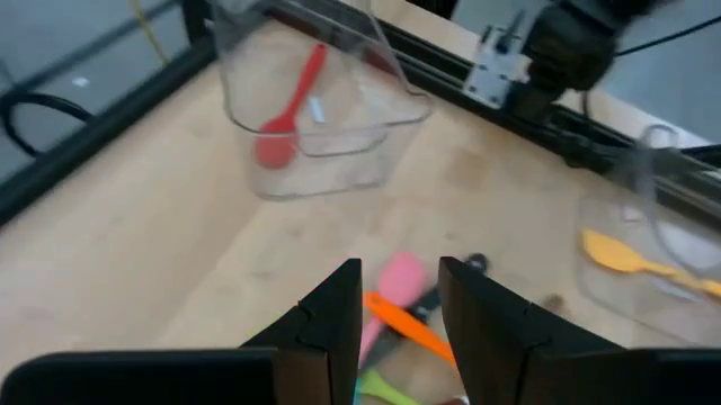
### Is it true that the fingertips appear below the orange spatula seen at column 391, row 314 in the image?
No.

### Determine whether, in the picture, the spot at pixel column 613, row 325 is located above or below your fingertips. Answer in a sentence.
The spot at pixel column 613, row 325 appears below the fingertips in the picture.

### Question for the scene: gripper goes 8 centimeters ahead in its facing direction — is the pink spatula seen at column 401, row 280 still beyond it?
Yes

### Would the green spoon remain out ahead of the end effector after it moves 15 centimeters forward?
No

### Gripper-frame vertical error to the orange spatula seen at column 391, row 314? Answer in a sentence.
You'd move 12.1 centimeters down.

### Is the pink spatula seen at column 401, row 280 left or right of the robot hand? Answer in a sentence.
For the pink spatula seen at column 401, row 280, it's right.

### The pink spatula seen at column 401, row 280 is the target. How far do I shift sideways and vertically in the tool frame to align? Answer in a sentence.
Move 2.3 centimeters right and 11.7 centimeters down.

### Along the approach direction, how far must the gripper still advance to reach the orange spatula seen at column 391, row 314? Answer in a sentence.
That'd be 14.1 centimeters.

